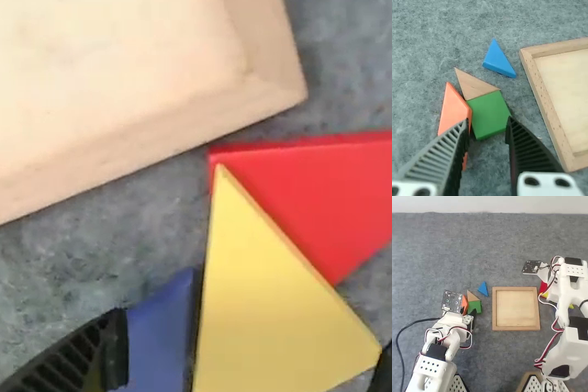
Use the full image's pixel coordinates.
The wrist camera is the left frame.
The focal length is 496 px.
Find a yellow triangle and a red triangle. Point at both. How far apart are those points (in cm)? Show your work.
Yellow triangle: at (263, 303), depth: about 13.5 cm
Red triangle: at (351, 195), depth: about 12.9 cm
Difference in the image plane: about 3.6 cm
Depth difference = 13.5 - 12.9 = 0.6 cm
Straight-line distance = sqrt(difference in the image plane^2 + depth difference^2) = sqrt(3.6^2 + 0.6^2) = 3.6 cm
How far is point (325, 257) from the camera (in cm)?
13.7
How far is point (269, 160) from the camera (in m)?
0.12
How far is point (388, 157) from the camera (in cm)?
12.4
